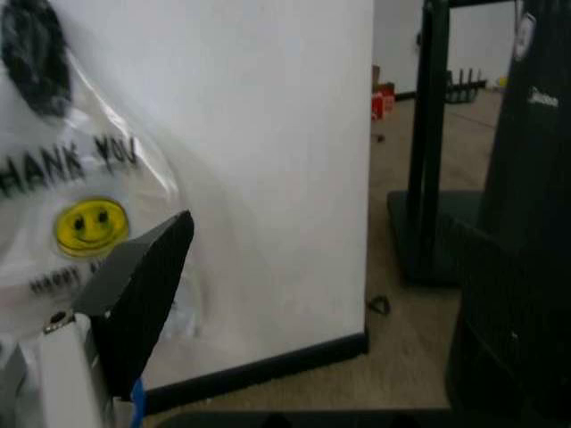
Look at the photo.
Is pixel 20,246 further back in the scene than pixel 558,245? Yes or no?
yes
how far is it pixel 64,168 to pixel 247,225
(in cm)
distance from pixel 64,168 to pixel 247,225 is roughly 29.8 cm
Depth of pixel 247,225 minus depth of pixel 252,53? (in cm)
The depth gap between pixel 252,53 and the farther pixel 247,225 is 8.6 cm.
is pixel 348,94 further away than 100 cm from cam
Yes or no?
no
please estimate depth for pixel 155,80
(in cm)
From where the picture was taken, pixel 155,80 is about 44.9 cm away.
